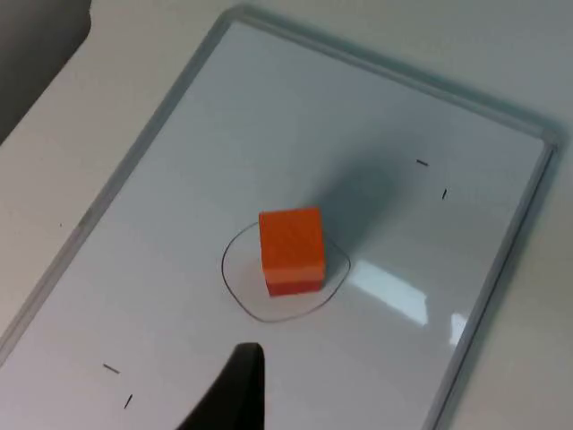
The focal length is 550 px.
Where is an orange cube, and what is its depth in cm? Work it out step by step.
Location: (293, 257)
Edges: (262, 254), (323, 248)
Span in pixels = sqrt((323 - 262)**2 + (254 - 248)**2) = 61 px
True span ~ 4.8 cm
Depth = focal length * true span / span in pixels = 550 * 4.8 / 61 = 43.3 cm
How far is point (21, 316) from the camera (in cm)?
53.1
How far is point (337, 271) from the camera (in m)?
0.523
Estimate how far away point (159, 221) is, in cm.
55.3
